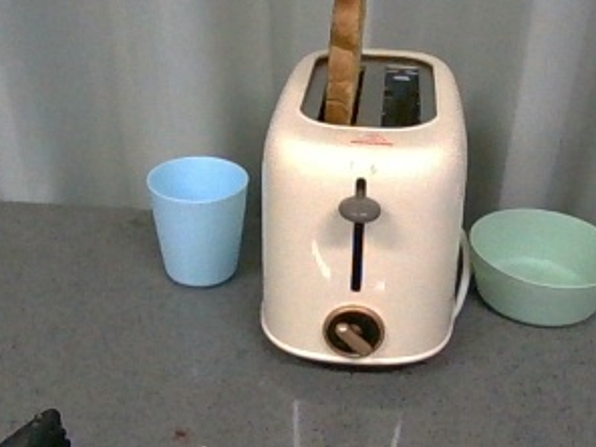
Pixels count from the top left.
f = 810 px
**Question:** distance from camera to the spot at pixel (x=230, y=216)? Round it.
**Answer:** The depth is 63cm.

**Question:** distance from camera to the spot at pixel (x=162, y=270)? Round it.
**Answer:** The depth is 68cm.

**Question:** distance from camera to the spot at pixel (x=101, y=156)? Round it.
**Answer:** The depth is 77cm.

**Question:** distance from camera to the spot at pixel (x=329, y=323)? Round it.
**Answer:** The depth is 52cm.

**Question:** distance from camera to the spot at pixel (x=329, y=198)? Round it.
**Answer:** The depth is 48cm.

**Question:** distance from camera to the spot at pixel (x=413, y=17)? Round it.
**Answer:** The depth is 68cm.

